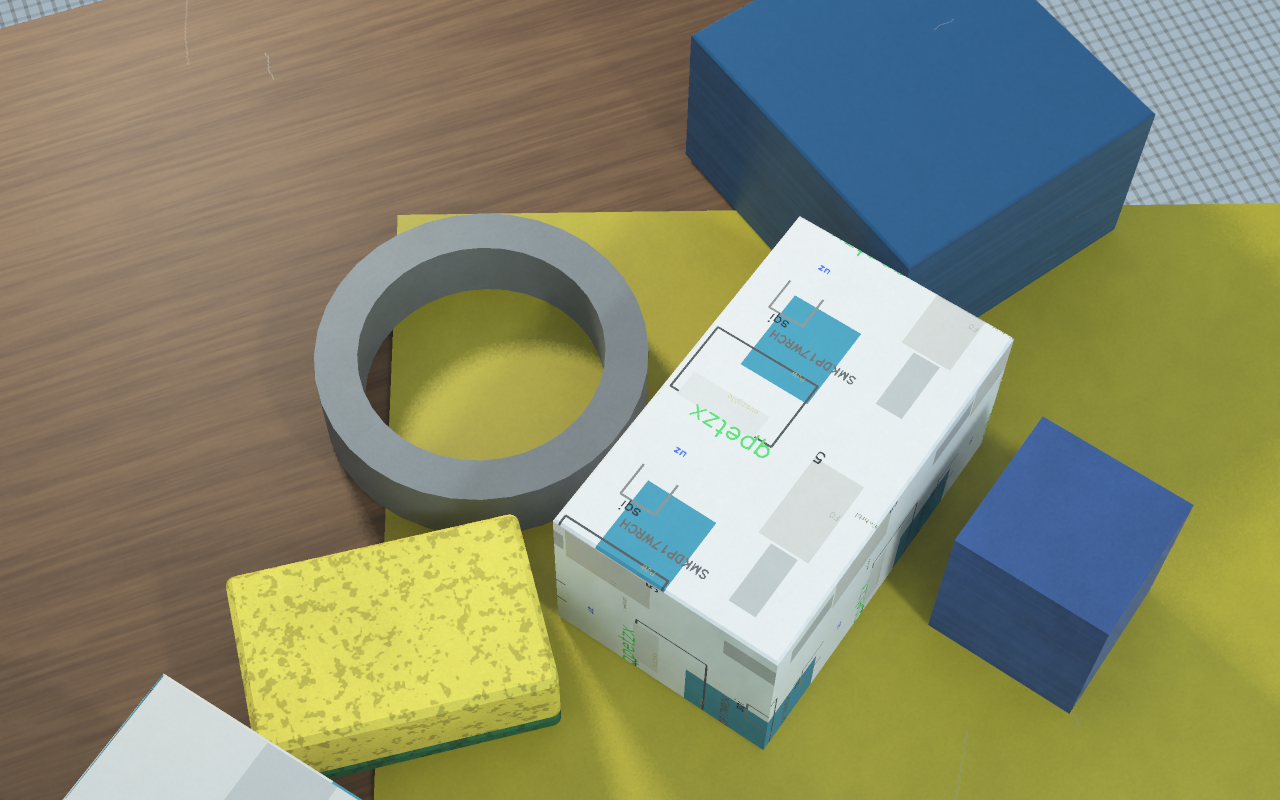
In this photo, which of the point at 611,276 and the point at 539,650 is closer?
the point at 539,650

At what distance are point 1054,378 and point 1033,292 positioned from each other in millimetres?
33

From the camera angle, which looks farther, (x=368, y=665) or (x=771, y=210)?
(x=771, y=210)

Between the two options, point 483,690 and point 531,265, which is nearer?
point 483,690

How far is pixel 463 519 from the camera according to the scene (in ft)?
2.092

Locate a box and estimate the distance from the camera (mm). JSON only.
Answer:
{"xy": [917, 134], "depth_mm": 644}

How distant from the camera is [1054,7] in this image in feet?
5.574

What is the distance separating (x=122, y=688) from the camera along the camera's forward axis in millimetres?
622

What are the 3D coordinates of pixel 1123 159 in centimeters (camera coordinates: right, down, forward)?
(15.0, -7.5, 66.1)

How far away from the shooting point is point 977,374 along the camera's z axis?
60.2cm

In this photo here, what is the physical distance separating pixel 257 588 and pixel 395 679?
0.049m

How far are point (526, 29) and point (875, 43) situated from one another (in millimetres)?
143

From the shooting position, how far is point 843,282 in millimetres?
617

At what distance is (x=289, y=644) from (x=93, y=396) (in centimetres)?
12.8

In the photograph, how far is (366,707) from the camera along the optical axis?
1.919 feet

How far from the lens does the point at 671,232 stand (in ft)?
2.304

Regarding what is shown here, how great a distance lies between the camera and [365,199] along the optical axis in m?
0.710

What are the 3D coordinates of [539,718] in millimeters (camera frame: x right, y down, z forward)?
(-29, 91, 608)
